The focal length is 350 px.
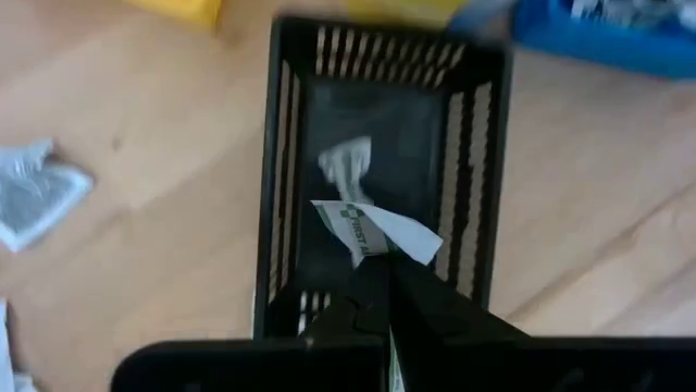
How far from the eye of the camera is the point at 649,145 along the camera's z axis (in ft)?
0.752

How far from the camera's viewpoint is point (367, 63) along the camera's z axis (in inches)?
7.32

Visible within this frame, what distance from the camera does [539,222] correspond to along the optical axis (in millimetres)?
225

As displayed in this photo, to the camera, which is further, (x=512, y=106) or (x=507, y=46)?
(x=512, y=106)

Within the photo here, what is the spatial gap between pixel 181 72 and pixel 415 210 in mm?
156

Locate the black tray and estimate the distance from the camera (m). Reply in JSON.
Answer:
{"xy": [380, 163], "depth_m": 0.209}

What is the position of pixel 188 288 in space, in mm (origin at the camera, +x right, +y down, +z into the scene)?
(-94, 51, 204)

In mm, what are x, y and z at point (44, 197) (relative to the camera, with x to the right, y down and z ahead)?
(-166, -1, 188)

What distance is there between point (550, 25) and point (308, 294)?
0.651 feet

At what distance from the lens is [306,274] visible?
0.208 meters

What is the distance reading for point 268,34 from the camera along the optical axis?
0.649 feet

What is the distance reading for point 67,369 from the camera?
0.199m

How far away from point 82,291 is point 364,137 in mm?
183

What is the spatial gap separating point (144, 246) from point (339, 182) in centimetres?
11.7

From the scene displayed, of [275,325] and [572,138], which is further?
[572,138]

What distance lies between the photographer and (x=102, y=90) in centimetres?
19.0

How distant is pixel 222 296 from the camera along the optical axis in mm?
206
